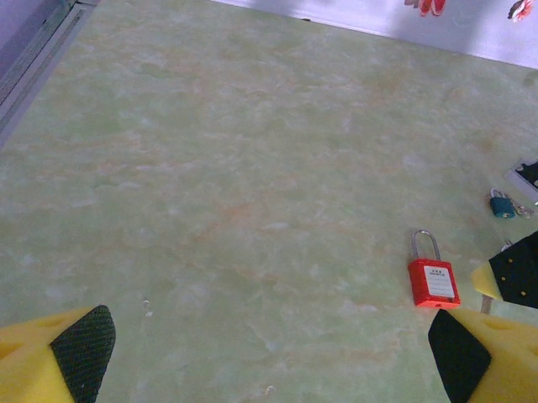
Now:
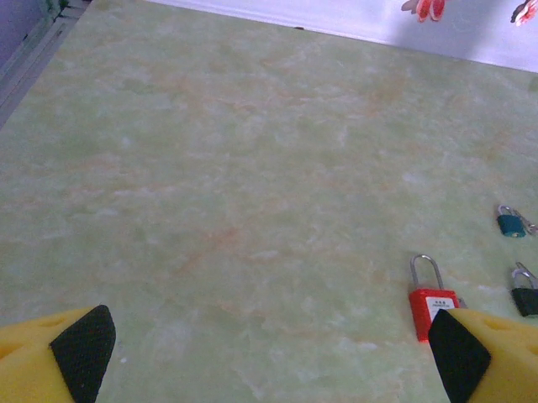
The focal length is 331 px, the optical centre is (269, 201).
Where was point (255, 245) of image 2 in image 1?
[267, 218]
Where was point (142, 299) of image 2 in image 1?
[164, 262]
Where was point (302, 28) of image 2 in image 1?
[309, 20]
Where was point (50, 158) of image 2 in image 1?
[76, 134]
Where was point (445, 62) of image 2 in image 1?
[444, 56]
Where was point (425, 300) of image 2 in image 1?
[423, 269]
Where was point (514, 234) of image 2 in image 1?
[505, 215]
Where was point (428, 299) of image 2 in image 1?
[426, 268]
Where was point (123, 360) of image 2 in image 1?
[148, 314]
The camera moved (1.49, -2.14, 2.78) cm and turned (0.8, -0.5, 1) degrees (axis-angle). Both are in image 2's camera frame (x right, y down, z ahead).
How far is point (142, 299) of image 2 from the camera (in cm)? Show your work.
Match in image 1: (164, 262)
Lens distortion: small
Without the rotation = (164, 262) rotated by (-0.8, 0.5, -1) degrees = (168, 268)
Shift in y = 268 − 299 = -31 px
Pixels from centre = 268 − 201 = 67 px
Depth = (focal length × move down − pixels from centre × move ahead) ÷ shift = (331 × (-2.14) − 67 × 2.78) ÷ (-31) = (-708.34 − 186.26) ÷ (-31) = -894.6 ÷ (-31) = 28.9 cm
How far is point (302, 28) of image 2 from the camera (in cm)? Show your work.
Match in image 1: (309, 20)
Lens distortion: small
Without the rotation = (309, 20) rotated by (-0.8, 0.5, -1) degrees = (309, 25)
Shift in x = 309 − 302 = 7 px, too small to triangulate
Depth ≈ 57.3 cm
